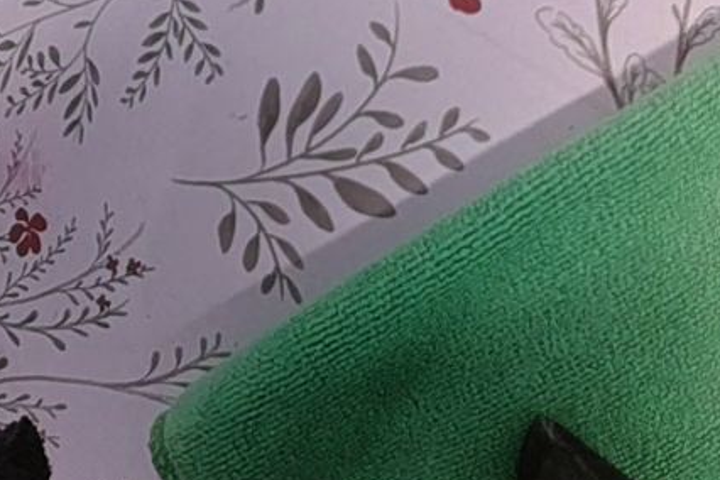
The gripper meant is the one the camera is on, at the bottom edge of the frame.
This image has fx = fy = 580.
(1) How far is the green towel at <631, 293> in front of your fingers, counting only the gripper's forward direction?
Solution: Approximately 0.6 cm
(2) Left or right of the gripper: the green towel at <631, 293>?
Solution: Right
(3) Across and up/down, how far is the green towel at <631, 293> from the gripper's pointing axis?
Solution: Right 6.0 cm; up 3.1 cm
